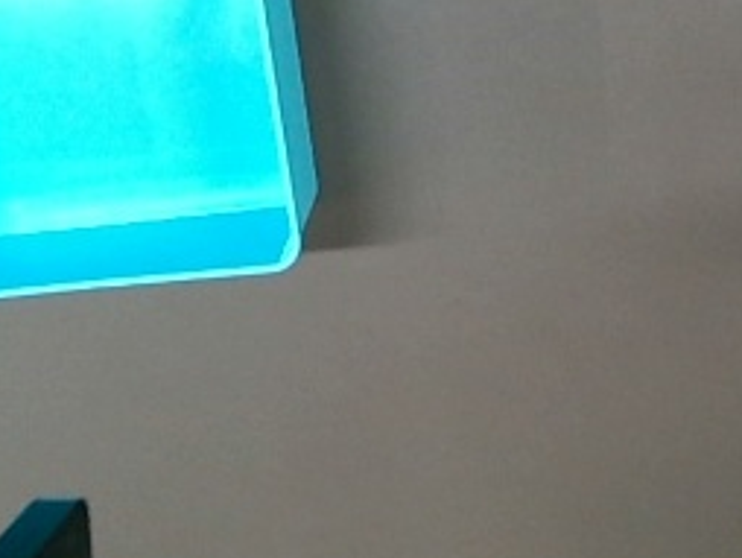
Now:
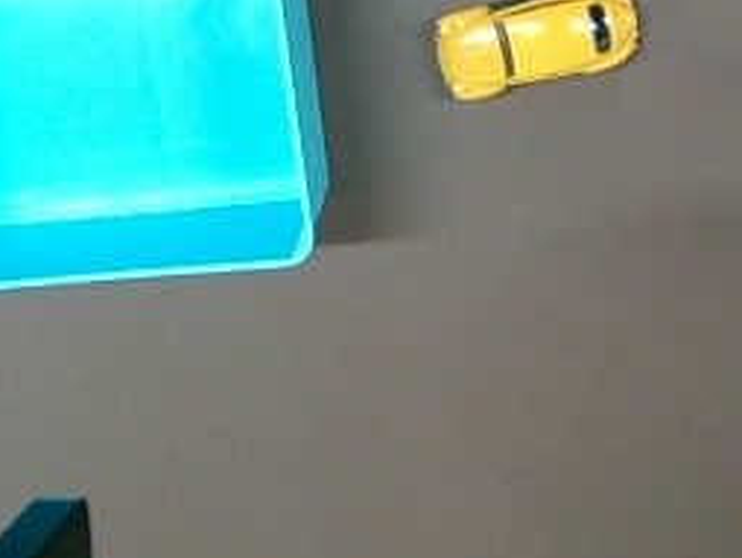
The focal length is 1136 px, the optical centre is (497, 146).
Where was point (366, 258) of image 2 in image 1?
[356, 263]
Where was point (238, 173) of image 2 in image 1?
[225, 181]
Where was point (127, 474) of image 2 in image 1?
[125, 479]
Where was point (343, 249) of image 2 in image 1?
[332, 255]
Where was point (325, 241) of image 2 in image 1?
[313, 246]
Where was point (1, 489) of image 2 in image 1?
[2, 496]
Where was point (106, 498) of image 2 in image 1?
[105, 501]
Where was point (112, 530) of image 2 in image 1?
[111, 533]
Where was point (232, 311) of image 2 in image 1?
[224, 318]
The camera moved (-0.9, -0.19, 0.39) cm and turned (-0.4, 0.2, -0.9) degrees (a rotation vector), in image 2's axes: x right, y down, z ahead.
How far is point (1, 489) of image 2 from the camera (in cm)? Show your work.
Same point in image 1: (2, 496)
Lens distortion: small
With the camera's turn undone = (2, 496) rotated by (0.4, -0.2, 0.9) degrees = (-7, 480)
Parallax in y = 480 - 489 = -9 px, too small to triangulate
Depth by eye: about 67.1 cm
